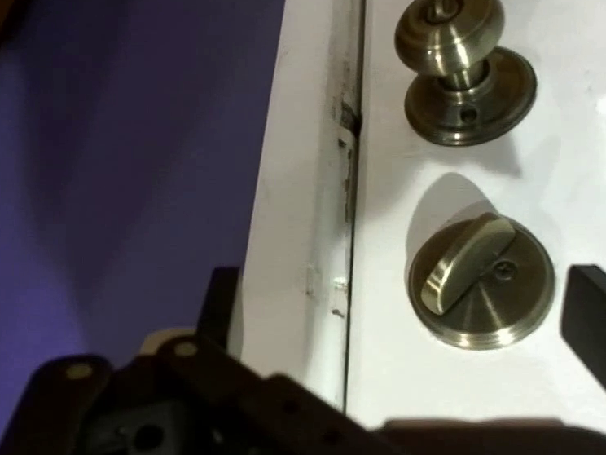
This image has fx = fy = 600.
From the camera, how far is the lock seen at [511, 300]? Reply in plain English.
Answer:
Looking through the camera, the lock seen at [511, 300] is about 25.7 cm away.
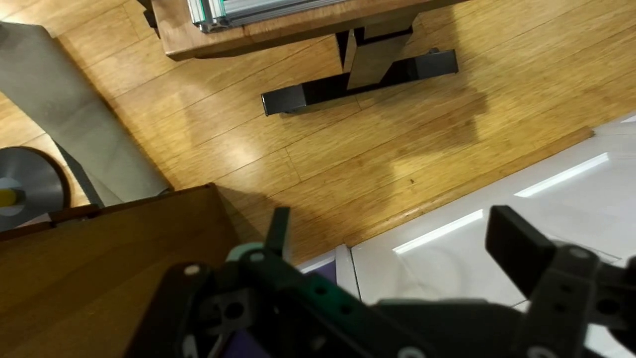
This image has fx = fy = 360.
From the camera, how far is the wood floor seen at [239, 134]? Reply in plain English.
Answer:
Looking through the camera, the wood floor seen at [239, 134] is about 140.0 cm away.
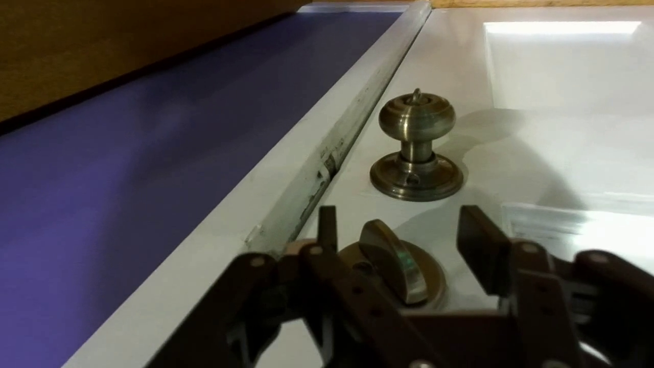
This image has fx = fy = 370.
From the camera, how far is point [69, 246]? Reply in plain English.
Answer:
Looking through the camera, point [69, 246] is about 25.1 cm away.
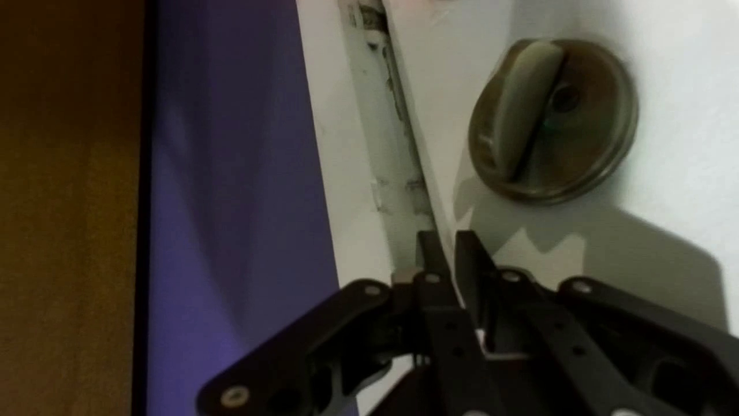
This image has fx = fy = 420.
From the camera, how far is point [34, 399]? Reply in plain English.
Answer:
Looking through the camera, point [34, 399] is about 35.5 cm away.
